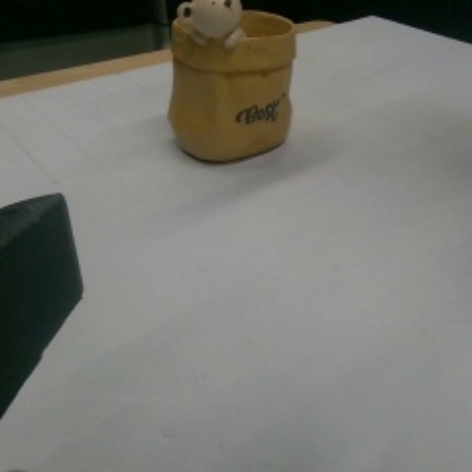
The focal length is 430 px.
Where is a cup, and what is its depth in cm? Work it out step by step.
Location: (231, 87)
Opposite edges: (173, 79), (289, 84)
Span in pixels = sqrt((289 - 173)^2 + (84 - 79)^2) = 116 px
Physical span: about 7.3 cm
Distance from the camera = focal length * physical span / span in pixels = 430 * 7.3 / 116 = 27.1 cm
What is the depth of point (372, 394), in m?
0.161
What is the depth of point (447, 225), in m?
0.245
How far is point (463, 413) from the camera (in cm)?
15.6
